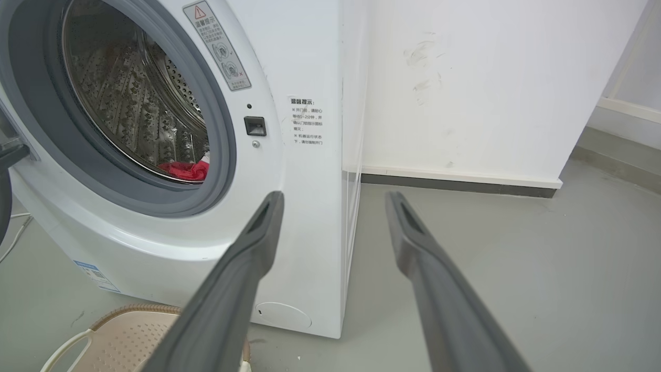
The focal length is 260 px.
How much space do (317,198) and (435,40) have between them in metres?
0.65

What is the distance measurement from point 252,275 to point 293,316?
482 millimetres

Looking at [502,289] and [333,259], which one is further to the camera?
[502,289]

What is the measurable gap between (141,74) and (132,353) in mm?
649

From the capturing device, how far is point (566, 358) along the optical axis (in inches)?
19.78

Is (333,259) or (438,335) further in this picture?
(333,259)

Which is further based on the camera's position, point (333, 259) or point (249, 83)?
point (333, 259)

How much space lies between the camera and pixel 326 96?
234 millimetres

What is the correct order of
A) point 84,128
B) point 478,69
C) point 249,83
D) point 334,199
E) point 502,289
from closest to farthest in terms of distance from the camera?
point 249,83
point 334,199
point 84,128
point 502,289
point 478,69

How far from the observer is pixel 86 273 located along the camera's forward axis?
579mm

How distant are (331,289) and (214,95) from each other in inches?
12.95

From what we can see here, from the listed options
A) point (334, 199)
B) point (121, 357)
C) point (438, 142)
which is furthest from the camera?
point (438, 142)

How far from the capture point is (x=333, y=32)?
7.98 inches

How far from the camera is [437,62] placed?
28.66 inches

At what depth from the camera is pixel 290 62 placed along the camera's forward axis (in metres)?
0.22

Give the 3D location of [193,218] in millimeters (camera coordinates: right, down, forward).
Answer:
(-217, 50, 406)

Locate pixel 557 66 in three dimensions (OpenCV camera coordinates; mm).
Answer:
(621, -327, 675)

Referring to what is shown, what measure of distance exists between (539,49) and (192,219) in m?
0.92

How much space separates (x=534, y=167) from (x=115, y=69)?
123.1 cm

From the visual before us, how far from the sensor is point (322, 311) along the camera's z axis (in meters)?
0.47

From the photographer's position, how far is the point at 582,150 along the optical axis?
3.545 feet

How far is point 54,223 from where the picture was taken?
0.47 m

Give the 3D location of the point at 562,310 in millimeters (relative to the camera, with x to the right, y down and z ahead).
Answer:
(546, 295, 584)
